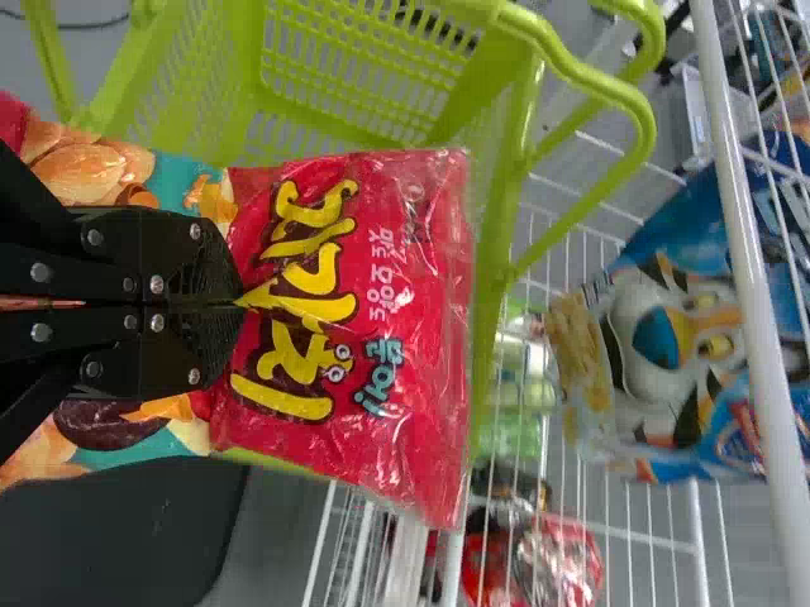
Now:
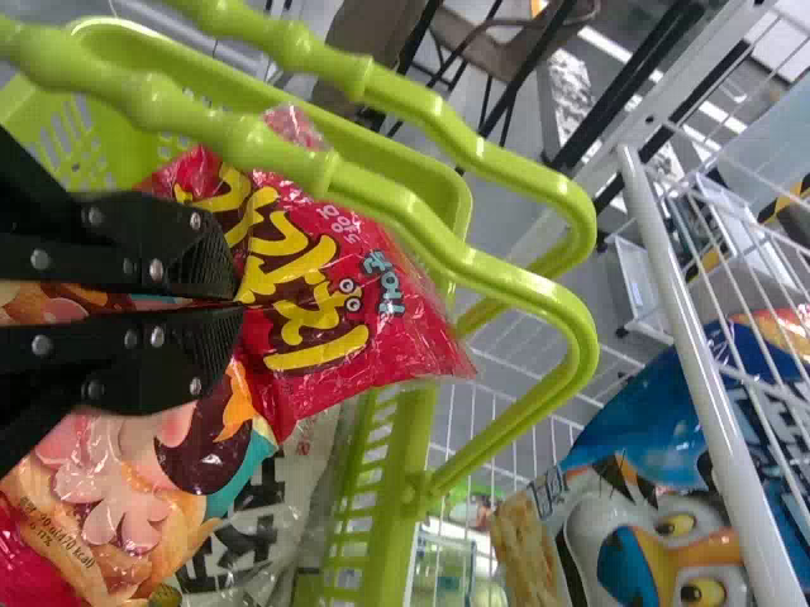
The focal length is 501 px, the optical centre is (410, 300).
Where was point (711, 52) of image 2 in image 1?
out of view
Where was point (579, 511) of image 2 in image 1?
[620, 299]
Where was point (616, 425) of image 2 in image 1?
[659, 231]
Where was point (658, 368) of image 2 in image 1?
[699, 181]
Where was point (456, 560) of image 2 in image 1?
[514, 358]
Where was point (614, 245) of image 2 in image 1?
[680, 76]
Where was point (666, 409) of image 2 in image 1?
[704, 212]
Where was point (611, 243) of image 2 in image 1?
[678, 73]
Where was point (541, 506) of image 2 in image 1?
[589, 299]
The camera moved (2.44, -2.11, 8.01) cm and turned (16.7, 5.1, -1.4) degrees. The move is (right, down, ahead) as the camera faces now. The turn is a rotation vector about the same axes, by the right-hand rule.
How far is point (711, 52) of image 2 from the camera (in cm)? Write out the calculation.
Match in image 1: out of view, so can't triangulate
Depth by eye ≈ 28.1 cm
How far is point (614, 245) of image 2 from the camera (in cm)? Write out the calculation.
Match in image 1: (680, 76)
Lens distortion: small
With the camera's turn undone = (680, 76) rotated by (-16.7, -5.1, 1.4) degrees = (610, 246)
Parallax in x = 610 - 614 = -4 px, too small to triangulate
Depth by eye ≈ 226.6 cm
